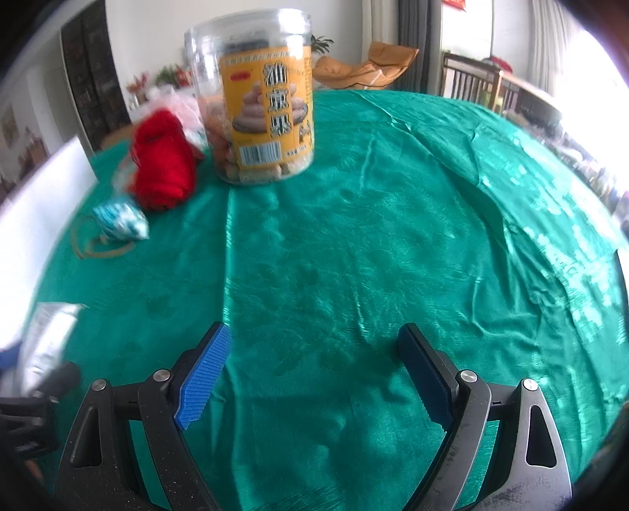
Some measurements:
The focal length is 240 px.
> Give the depth of the spot at pixel (479,331) relative to the camera. Answer in cm. A rough figure will do. Format: JSON
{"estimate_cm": 12}
> distance the snack jar near (263,102) and the teal ball near (120,222)
Answer in cm. A rough figure will do. Format: JSON
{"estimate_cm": 16}
> Please report the distance between the lens and the teal ball near (120,222). Answer in cm. A rough figure will do. Format: JSON
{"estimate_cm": 16}
> Along the viewing direction, how far away is the snack jar near (263,102)? Answer in cm. A rough figure will do. Format: JSON
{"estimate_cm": 16}
> Give me the depth of the spot at pixel (231,263). Answer in cm. A rough figure will do. Format: JSON
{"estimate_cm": 17}
> So how far away from us is the spot at pixel (498,372) in this picture? Answer in cm. A rough figure will do. Format: JSON
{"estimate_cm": 10}
